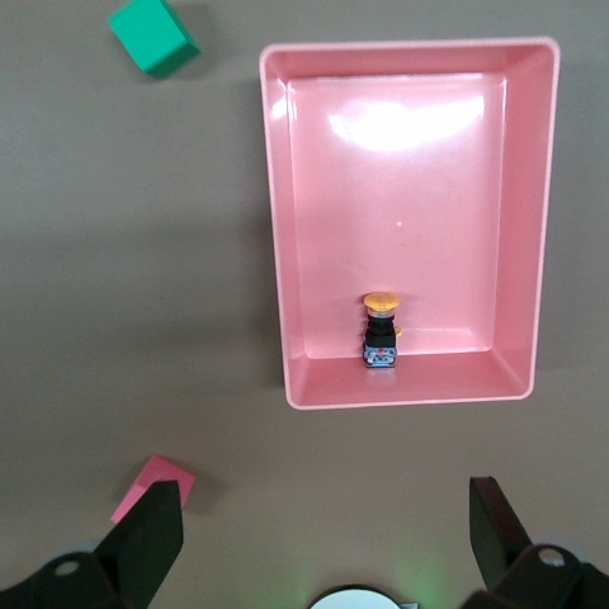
**Question:** Which direction should the gripper move sideways to give the pink tray at 410,149 a wide berth?
**Answer:** left

**Question:** Does the pink tray at 410,149 need to move down or up in the image so that it reaches the green cube at 147,26?
**Answer:** up

**Question:** In the frame, is the pink tray at 410,149 to the right or to the left of the green cube at 147,26?
**Answer:** right

